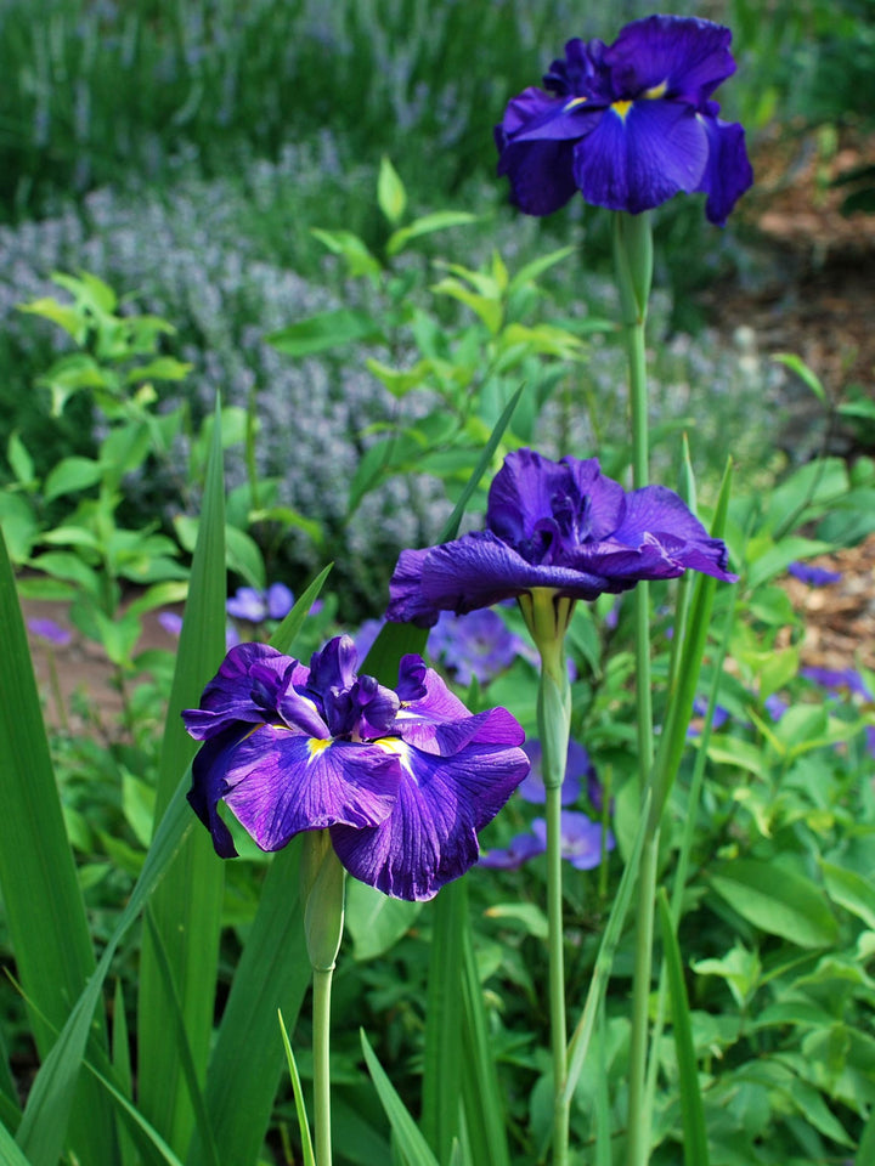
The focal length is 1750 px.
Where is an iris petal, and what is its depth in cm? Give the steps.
Location: (433, 821)
Edge pixels: (362, 879), (515, 748)
Size in pixels = √((515 − 362)² + (879 − 748)²) = 201 px
Physical size ≈ 7.4 cm
Depth = focal length × physical size ÷ size in pixels = 1750 × 7.4 ÷ 201 = 64.4 cm
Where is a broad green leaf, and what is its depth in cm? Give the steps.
Location: (198, 860)
Edge pixels: (168, 1139), (216, 405)
Size in pixels = √((216 − 168)² + (1139 − 405)²) = 736 px
Physical size ≈ 37.1 cm
Depth = focal length × physical size ÷ size in pixels = 1750 × 37.1 ÷ 736 = 88.2 cm
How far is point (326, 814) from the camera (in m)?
0.62
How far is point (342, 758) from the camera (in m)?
0.65
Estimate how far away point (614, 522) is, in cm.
78.3
